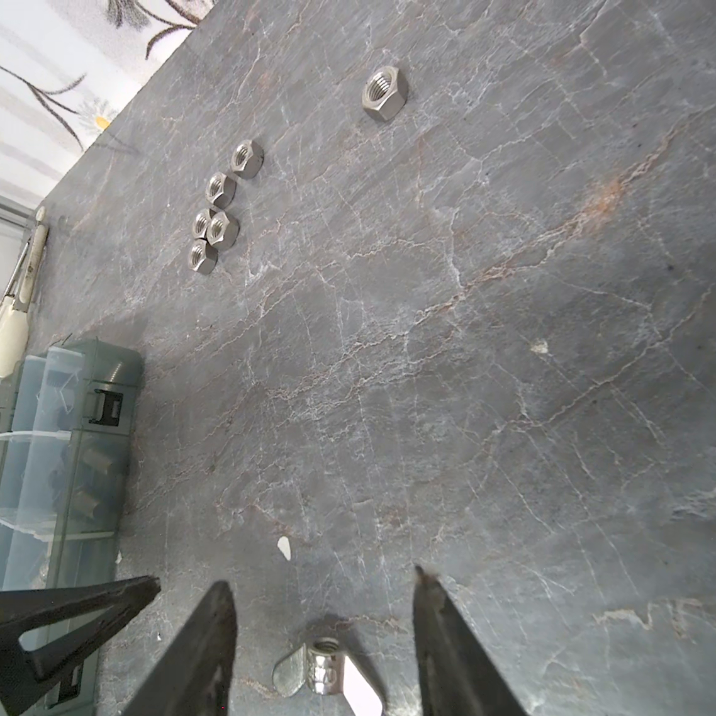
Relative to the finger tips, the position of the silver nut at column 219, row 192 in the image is higher.
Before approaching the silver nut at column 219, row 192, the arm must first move 7.5 cm to the left and 4.7 cm up.
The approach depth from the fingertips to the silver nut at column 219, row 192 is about 29.6 cm.
